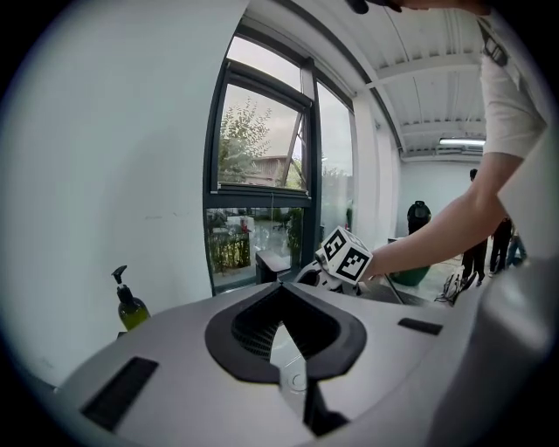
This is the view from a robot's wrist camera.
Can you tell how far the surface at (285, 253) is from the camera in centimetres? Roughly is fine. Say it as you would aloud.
One hundred eleven centimetres.
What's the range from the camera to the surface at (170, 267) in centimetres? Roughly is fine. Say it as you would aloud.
Thirty centimetres.
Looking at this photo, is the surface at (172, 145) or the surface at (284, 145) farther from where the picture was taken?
The surface at (284, 145).
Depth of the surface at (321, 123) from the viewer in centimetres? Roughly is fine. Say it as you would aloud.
One hundred sixteen centimetres.
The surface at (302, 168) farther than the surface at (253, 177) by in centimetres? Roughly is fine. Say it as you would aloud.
Twenty centimetres.
